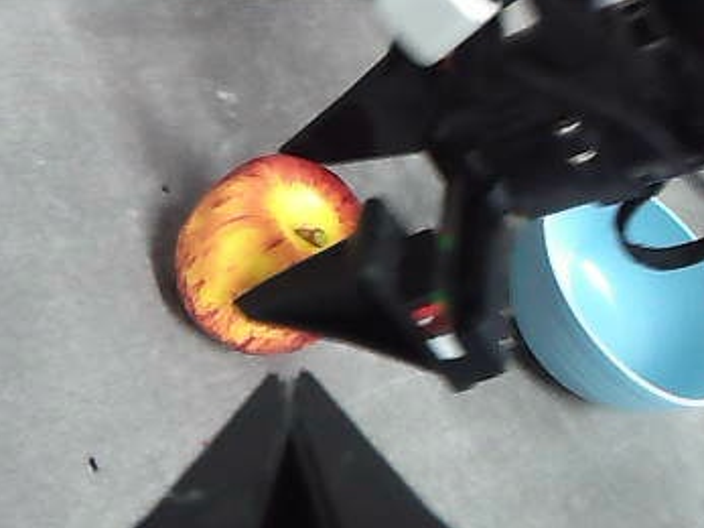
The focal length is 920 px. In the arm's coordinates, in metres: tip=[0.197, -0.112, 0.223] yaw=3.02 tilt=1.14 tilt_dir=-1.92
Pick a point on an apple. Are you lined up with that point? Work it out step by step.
Apple: pixel (278, 210)
Spot straight below the gripper: below the picture
Offset right in the picture ≈ 0.060 m
Offset up in the picture ≈ 0.156 m
Picture right, in the arm's axes = (cos(yaw), sin(yaw)) = (cos(3.02), sin(3.02)) = (-0.993, 0.121)
Picture up, in the arm's axes = (-sin(yaw), cos(yaw)) = (-0.121, -0.993)
Move = offset right × picture right + offset up × picture up = 0.060 × (-0.993, 0.121) + 0.156 × (-0.121, -0.993) = (-0.078, -0.148) m
New position = tip + move = (0.197, -0.112) + (-0.078, -0.148) = (0.119, -0.260) m
Distance to move = √((-0.078)² + (-0.148)²) = 0.167 m
Lined up (within 0.02 m)? 0.167 ≥ 0.02, so no
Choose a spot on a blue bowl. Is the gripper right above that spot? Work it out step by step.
Blue bowl: pixel (629, 336)
Spot straight below the gripper: below the picture
Offset right in the picture ≈ 0.287 m
Offset up in the picture ≈ 0.196 m
Picture right, in the arm's axes = (cos(yaw), sin(yaw)) = (cos(3.02), sin(3.02)) = (-0.993, 0.121)
Picture up, in the arm's axes = (-sin(yaw), cos(yaw)) = (-0.121, -0.993)
Move = offset right × picture right + offset up × picture up = 0.287 × (-0.993, 0.121) + 0.196 × (-0.121, -0.993) = (-0.309, -0.160) m
New position = tip + move = (0.197, -0.112) + (-0.309, -0.160) = (-0.112, -0.272) m
Distance to move = √((-0.309)² + (-0.160)²) = 0.348 m
Lined up (within 0.02 m)? 0.348 ≥ 0.02, so no
